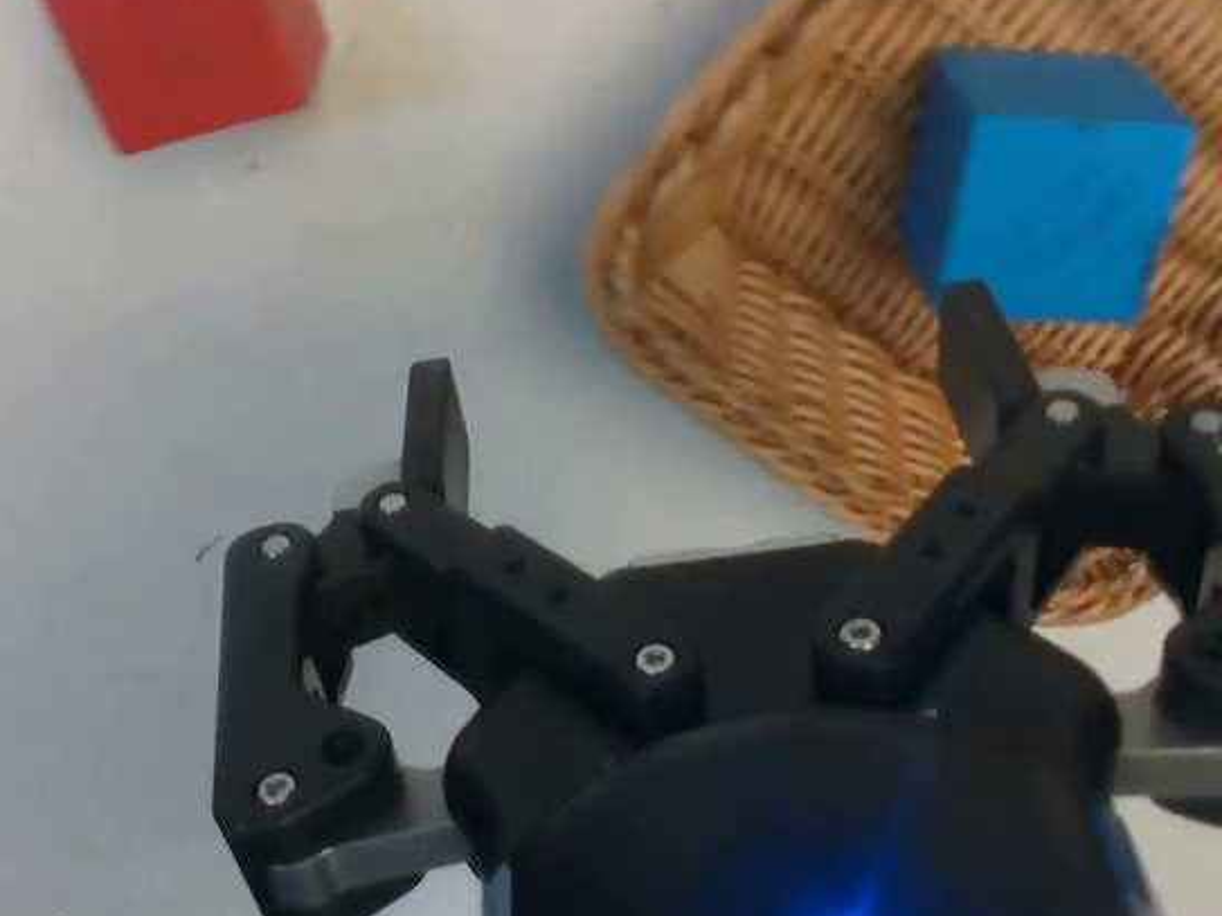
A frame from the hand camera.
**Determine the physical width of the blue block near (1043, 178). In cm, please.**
6.7 centimeters, roughly.

